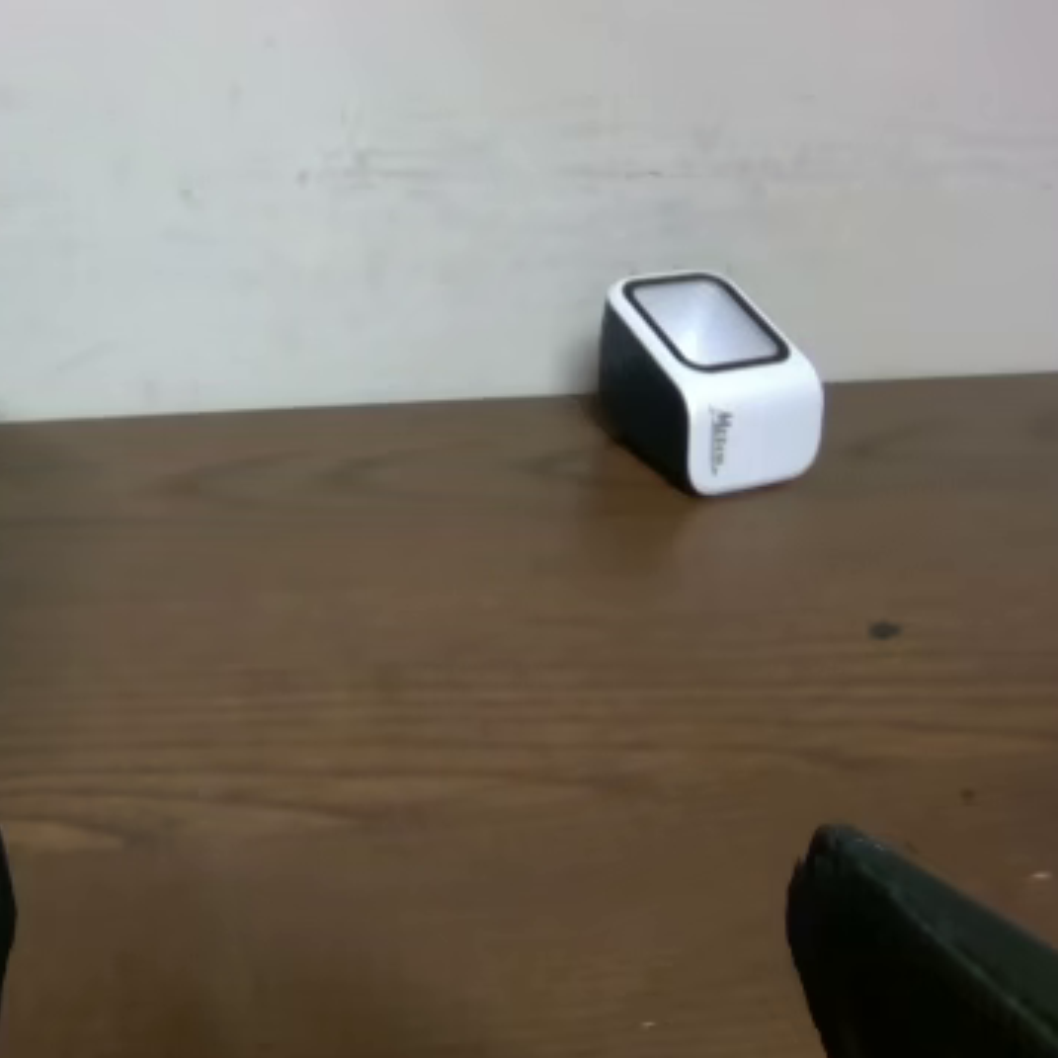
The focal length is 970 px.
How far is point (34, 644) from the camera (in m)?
0.403
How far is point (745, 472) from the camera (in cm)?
52.0
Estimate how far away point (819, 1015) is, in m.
0.090
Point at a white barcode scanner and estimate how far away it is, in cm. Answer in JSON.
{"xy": [706, 380], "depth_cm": 49.4}
